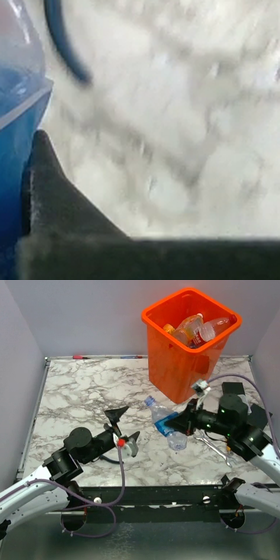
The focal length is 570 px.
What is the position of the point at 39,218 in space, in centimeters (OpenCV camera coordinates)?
(-1.5, 1.2, 8.8)

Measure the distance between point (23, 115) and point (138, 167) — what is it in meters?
0.33

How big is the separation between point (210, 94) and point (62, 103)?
121 mm

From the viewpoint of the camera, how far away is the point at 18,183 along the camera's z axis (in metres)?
0.11

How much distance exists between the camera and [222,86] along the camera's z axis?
0.42m

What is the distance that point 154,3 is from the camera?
0.45 meters

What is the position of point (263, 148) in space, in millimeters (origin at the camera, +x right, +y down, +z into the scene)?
(81, 5, 405)

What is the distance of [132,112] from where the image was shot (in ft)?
1.45

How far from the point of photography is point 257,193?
1.319 feet

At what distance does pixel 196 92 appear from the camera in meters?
0.43

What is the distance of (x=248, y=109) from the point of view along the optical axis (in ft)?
1.35

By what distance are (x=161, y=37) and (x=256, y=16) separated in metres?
0.07

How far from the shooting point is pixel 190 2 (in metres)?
0.44

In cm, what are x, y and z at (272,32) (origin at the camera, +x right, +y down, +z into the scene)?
(9.2, -7.6, 41.6)

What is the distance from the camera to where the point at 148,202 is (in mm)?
427

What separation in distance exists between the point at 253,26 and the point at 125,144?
0.415 ft

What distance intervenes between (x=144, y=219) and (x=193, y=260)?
0.39 meters
